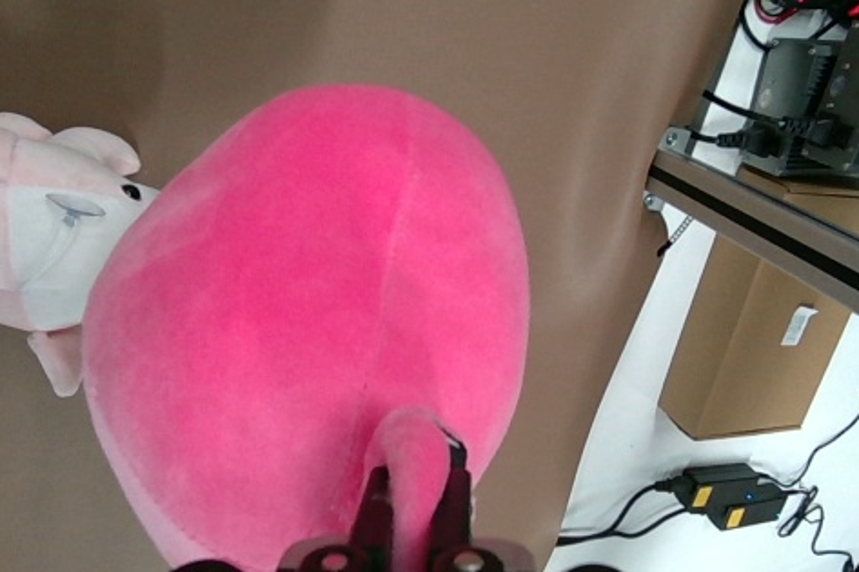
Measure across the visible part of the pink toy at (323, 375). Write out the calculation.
Real span ≈ 12.3 cm
Edge pixels: (89, 301), (503, 432)
Apparent span = √((503 - 89)² + (432 - 301)²) = 434 px
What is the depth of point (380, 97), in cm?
23.1
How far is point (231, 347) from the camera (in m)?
0.177
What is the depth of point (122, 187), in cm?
40.1
